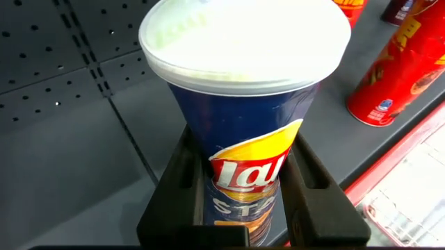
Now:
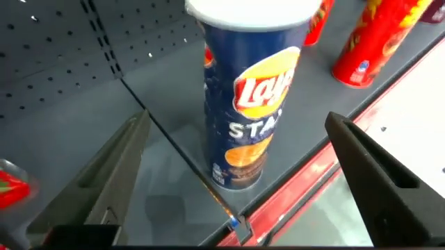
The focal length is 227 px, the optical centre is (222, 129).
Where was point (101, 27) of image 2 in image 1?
[87, 43]
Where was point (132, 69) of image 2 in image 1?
[123, 88]
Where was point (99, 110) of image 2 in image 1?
[79, 134]
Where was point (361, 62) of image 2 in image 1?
[383, 101]
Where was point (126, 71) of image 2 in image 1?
[116, 90]
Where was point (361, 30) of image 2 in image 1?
[386, 64]
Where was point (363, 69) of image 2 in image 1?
[385, 108]
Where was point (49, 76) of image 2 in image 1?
[25, 94]
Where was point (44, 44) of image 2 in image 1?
[19, 61]
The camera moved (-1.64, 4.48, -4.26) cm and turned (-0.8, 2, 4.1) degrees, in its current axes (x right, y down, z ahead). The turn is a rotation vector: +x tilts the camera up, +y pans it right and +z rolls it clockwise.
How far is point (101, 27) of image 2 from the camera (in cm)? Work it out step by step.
In image 1: (87, 43)
Lens distortion: small
Without the rotation = (87, 43) rotated by (0.8, -2, -4.1) degrees = (69, 48)
Parallax in x = 69 - 101 = -32 px
Pixels from centre = 69 - 222 = -153 px
Depth = (focal length · move right - pixels from centre · move ahead) / parallax = (227 · (-1.64) - (-153) · (-4.26)) / (-32) = (-372.28 - 651.78) / (-32) = -1024.06 / (-32) = 32.0 cm
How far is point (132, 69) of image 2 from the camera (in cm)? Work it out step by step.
In image 1: (123, 88)
Lens distortion: small
Without the rotation = (123, 88) rotated by (0.8, -2, -4.1) degrees = (110, 92)
Parallax in y = 92 - 69 = 23 px
Pixels from centre = 92 - 129 = -37 px
Depth = (focal length · move down - pixels from centre · move ahead) / parallax = (227 · 4.48 - (-37) · (-4.26)) / 23 = (1016.96 - 157.62) / 23 = 859.34 / 23 = 37.4 cm
